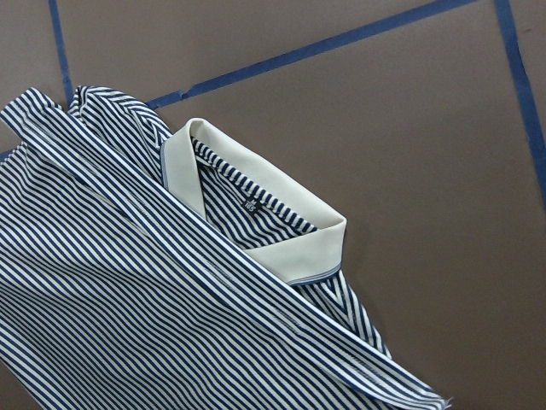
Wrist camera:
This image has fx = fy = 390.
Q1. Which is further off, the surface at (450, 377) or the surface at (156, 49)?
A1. the surface at (156, 49)

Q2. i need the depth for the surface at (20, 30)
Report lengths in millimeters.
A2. 416 mm

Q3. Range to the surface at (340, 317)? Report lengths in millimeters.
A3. 310 mm

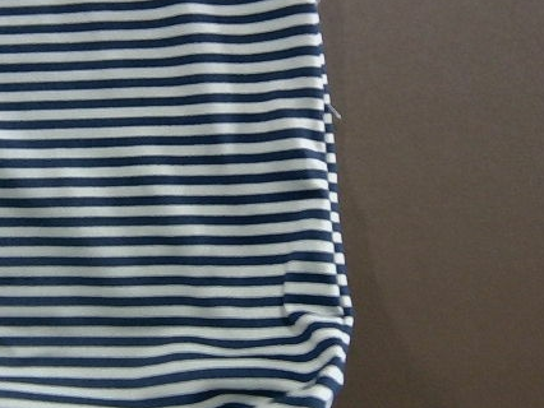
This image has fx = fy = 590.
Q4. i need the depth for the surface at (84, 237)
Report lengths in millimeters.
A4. 188 mm

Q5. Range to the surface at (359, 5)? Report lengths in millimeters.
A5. 190 mm

